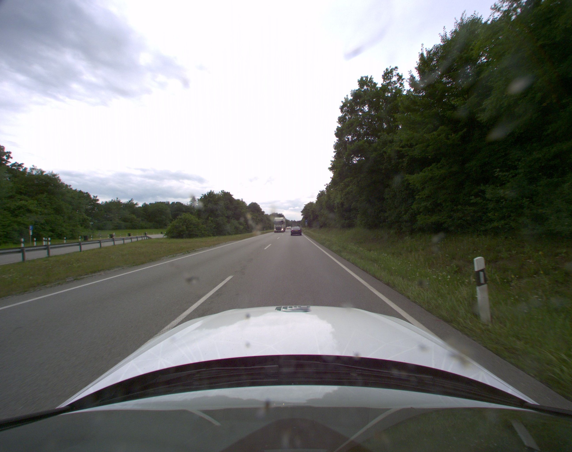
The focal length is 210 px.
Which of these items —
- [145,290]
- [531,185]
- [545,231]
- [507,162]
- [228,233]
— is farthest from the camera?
[228,233]

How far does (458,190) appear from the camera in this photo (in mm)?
9553

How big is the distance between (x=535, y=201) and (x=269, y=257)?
9.64 meters

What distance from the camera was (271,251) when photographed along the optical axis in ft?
42.8

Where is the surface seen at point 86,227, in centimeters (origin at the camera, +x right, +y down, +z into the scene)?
(-5829, 87, 6139)

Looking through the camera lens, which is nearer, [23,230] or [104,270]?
[104,270]

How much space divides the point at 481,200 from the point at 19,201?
51.8 metres

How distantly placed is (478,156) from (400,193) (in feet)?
14.2

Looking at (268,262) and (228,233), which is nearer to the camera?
(268,262)

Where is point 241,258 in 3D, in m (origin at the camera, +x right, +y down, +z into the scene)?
(-2.40, 1.62, 10.50)

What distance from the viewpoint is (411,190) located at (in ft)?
39.8

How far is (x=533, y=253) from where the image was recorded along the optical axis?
576cm

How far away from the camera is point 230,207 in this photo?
66885 millimetres

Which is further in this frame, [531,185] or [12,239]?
[12,239]

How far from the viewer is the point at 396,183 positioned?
12784 millimetres

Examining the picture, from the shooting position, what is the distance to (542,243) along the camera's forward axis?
20.0 feet

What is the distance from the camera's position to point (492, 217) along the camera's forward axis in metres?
7.79

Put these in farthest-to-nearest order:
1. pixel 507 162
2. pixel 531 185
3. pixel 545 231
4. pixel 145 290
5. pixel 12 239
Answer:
1. pixel 12 239
2. pixel 507 162
3. pixel 531 185
4. pixel 545 231
5. pixel 145 290

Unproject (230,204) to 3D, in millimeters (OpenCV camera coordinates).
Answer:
(-19217, -6625, 69472)

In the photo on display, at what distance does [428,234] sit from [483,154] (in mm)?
4201

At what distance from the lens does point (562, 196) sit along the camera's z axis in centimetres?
563

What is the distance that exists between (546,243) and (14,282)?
49.4 ft

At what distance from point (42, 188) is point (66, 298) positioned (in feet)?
179
